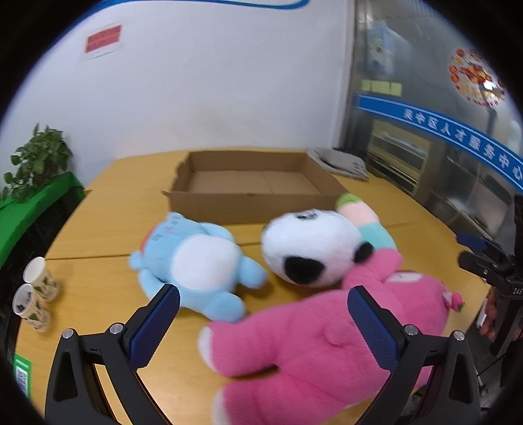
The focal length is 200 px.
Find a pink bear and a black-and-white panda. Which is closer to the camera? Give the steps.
Pink bear: pixel (327, 368), depth ~ 15.0 cm
Black-and-white panda: pixel (311, 248), depth ~ 26.9 cm
Comparison: 15.0 < 26.9
Answer: pink bear
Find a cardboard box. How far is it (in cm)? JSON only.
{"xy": [216, 186], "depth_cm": 63.2}
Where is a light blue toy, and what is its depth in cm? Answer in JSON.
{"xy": [196, 257], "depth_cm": 27.8}
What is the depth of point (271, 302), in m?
0.334
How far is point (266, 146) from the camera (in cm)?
108.8
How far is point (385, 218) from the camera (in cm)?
59.5
